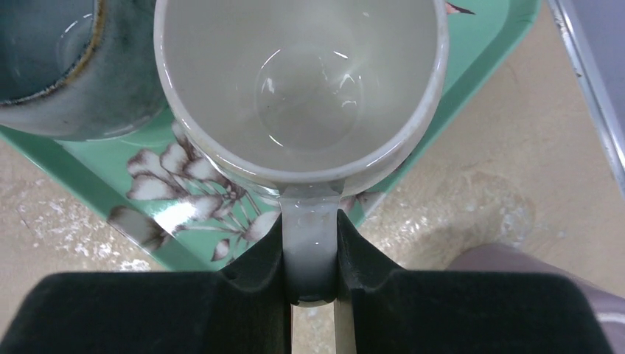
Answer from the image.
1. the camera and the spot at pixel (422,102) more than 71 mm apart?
Yes
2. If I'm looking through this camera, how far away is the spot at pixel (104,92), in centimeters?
Close to 13.0 cm.
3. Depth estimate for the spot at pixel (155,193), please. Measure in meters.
0.206 m or so.
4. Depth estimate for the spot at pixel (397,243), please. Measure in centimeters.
About 22.8 cm.
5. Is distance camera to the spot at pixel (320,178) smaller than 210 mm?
Yes
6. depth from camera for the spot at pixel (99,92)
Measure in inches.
Estimated at 5.1 in.
